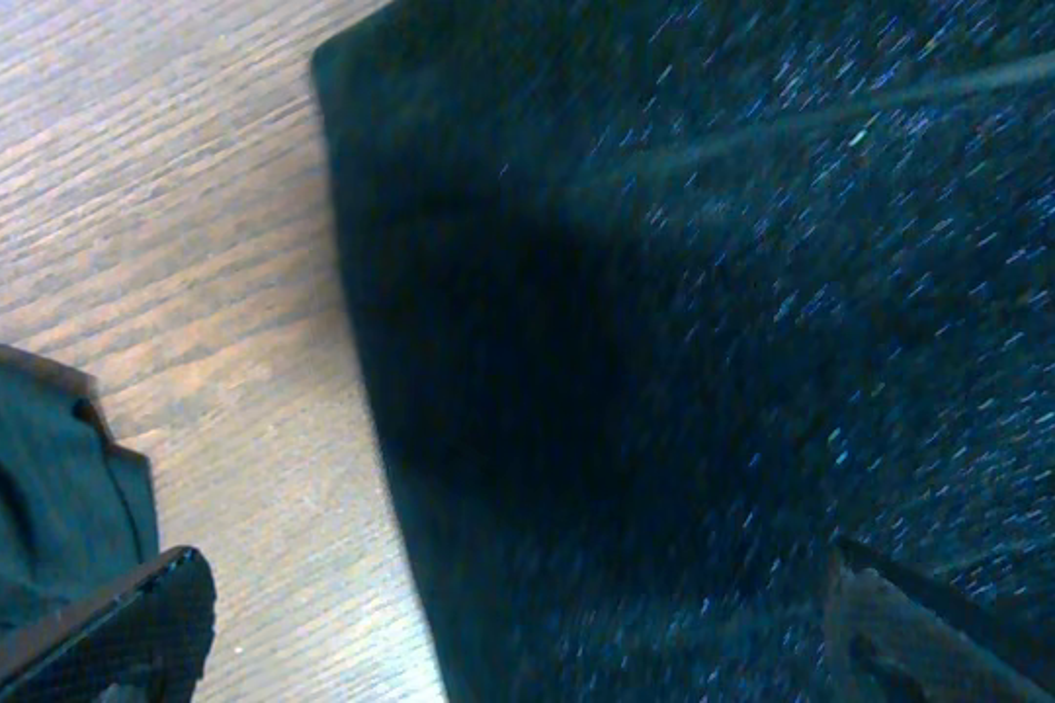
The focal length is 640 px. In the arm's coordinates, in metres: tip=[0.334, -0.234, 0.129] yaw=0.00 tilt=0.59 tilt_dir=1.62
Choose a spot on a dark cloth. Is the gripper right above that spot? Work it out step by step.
Dark cloth: pixel (727, 221)
Spot straight below the gripper: (507, 497)
Gap right in the picture ≈ 0.075 m
Gap up in the picture ≈ 0.096 m
Picture right, in the arm's axes = (cos(yaw), sin(yaw)) = (cos(0.00), sin(0.00)) = (1.000, 0.000)
Picture up, in the arm's axes = (-sin(yaw), cos(yaw)) = (0.000, 1.000)
Move = gap right × picture right + gap up × picture up = 0.075 × (1.000, 0.000) + 0.096 × (0.000, 1.000) = (0.075, 0.096) m
New position = tip + move = (0.334, -0.234) + (0.075, 0.096) = (0.409, -0.138) m
Distance to move = √(0.075² + 0.096²) = 0.122 m
Lined up (within 0.02 m)? 0.122 ≥ 0.02, so no
